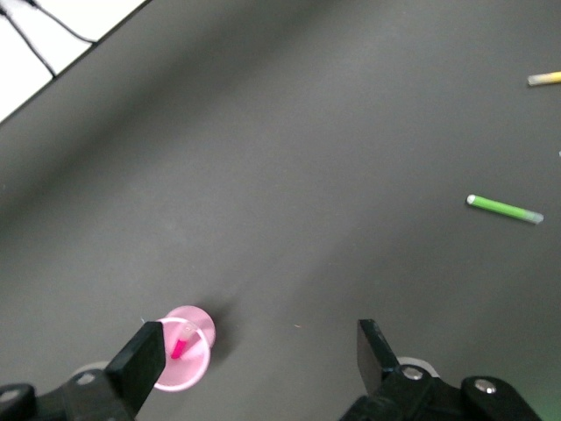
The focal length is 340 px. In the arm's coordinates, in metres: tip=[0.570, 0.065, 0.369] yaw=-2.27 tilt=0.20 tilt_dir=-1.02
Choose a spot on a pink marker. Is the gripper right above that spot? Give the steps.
Pink marker: at (180, 346)
Going straight down, the gripper lands at: (262, 279)
Gap right in the picture ≈ -0.119 m
Gap up in the picture ≈ -0.091 m
Picture right, in the arm's axes = (cos(yaw), sin(yaw)) = (cos(-2.27), sin(-2.27)) = (-0.644, -0.765)
Picture up, in the arm's axes = (-sin(yaw), cos(yaw)) = (0.765, -0.644)
Move = gap right · picture right + gap up · picture up = -0.119 · (-0.644, -0.765) + (-0.091) · (0.765, -0.644) = (0.007, 0.150) m
Goal = tip + move = (0.570, 0.065) + (0.007, 0.150) = (0.577, 0.215) m
Length of the move = √(0.007² + 0.150²) = 0.150 m
Lined up (within 0.02 m)? 0.150 ≥ 0.02, so no
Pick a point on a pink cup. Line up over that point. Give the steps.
Pink cup: at (194, 374)
Going straight down, the gripper lands at: (262, 279)
Gap right in the picture ≈ -0.089 m
Gap up in the picture ≈ -0.112 m
Picture right, in the arm's axes = (cos(yaw), sin(yaw)) = (cos(-2.27), sin(-2.27)) = (-0.644, -0.765)
Picture up, in the arm's axes = (-sin(yaw), cos(yaw)) = (0.765, -0.644)
Move = gap right · picture right + gap up · picture up = -0.089 · (-0.644, -0.765) + (-0.112) · (0.765, -0.644) = (-0.028, 0.140) m
Goal = tip + move = (0.570, 0.065) + (-0.028, 0.140) = (0.542, 0.205) m
Length of the move = √((-0.028)² + 0.140²) = 0.143 m
Lined up before moving (within 0.02 m)? 0.143 ≥ 0.02, so no
